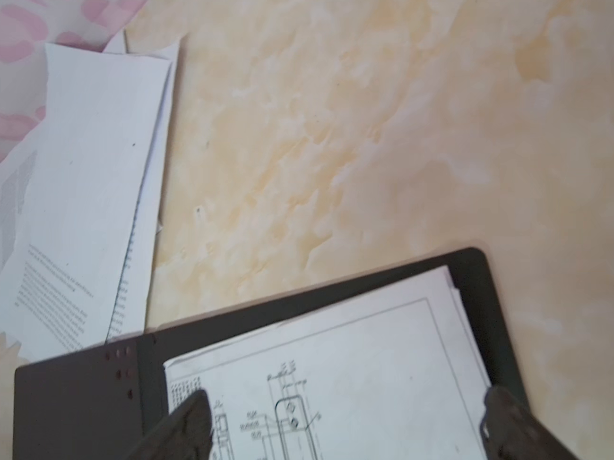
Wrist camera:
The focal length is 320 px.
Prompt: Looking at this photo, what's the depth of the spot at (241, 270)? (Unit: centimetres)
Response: The camera is 21.7 cm from the spot at (241, 270).

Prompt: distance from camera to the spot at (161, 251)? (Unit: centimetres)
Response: The spot at (161, 251) sits about 26.7 cm away.

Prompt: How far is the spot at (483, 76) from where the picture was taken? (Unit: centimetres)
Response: 14.1 cm or so.

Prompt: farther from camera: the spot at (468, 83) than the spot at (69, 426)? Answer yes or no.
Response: No

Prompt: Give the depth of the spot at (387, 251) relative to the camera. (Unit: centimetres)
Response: The spot at (387, 251) sits about 16.1 cm away.

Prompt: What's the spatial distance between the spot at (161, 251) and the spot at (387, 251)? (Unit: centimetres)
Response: Approximately 18.7 cm.

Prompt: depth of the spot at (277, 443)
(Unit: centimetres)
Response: Estimated at 18.7 cm.

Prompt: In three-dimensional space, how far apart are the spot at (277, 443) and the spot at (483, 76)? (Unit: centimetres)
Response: I'd say 21.4 cm.

